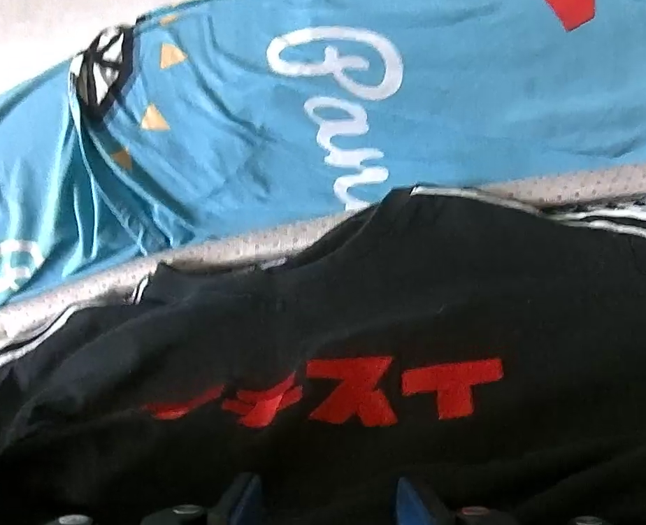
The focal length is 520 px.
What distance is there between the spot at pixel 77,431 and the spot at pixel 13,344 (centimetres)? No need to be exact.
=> about 15 centimetres
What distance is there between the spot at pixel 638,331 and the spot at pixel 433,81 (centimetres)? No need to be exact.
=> about 20 centimetres
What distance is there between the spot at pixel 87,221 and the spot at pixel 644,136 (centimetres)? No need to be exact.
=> about 41 centimetres
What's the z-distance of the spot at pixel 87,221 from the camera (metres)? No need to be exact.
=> about 0.35 metres
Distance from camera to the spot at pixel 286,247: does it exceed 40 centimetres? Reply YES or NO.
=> NO
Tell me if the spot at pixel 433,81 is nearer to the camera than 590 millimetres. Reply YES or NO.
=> YES
